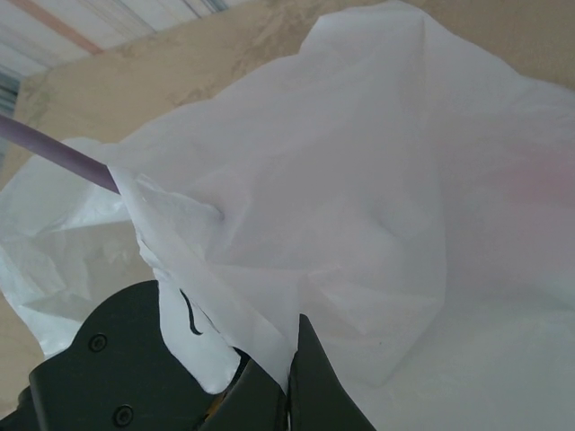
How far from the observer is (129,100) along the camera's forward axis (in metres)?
0.55

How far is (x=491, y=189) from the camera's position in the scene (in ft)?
0.96

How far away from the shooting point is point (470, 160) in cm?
30.4

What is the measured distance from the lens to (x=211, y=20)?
1.623 feet

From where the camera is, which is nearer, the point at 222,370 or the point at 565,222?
the point at 222,370

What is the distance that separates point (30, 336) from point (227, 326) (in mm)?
630

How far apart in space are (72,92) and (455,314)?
2.256 ft

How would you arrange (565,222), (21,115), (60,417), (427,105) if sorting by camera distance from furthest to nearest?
(21,115), (427,105), (565,222), (60,417)

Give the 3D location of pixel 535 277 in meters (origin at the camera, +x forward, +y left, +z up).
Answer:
(0.264, -0.189, -0.049)

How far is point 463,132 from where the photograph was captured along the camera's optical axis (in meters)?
0.31

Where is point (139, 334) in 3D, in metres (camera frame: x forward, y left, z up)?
(0.098, 0.040, -0.034)

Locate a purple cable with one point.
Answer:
(54, 148)

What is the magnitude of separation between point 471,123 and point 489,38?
0.281 ft

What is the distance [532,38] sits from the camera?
12.05 inches

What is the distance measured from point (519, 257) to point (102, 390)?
0.956 feet

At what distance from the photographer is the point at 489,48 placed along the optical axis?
32.0 cm

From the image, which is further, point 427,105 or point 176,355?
point 427,105

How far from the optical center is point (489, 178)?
29.5cm
